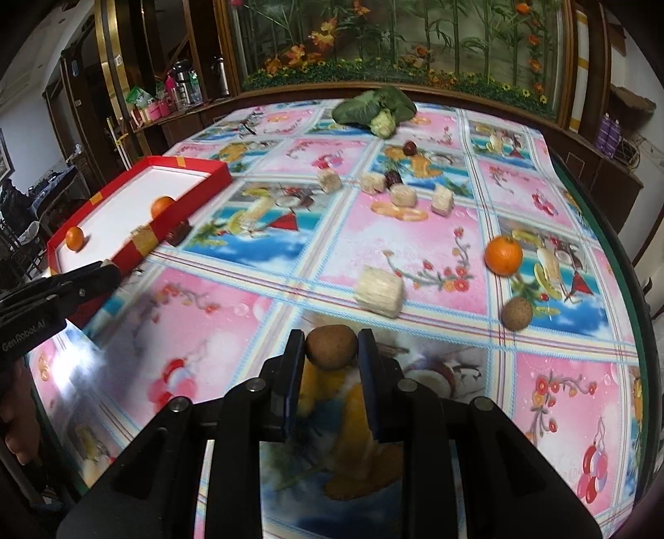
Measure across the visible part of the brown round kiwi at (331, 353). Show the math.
Actual size ~ 2.1 cm
Edge pixels: (330, 324), (333, 370)
Size in the image = sqrt((333 - 330)**2 + (370 - 324)**2) = 46 px
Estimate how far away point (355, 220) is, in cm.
21.3
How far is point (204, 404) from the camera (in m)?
0.067
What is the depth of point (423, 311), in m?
0.150
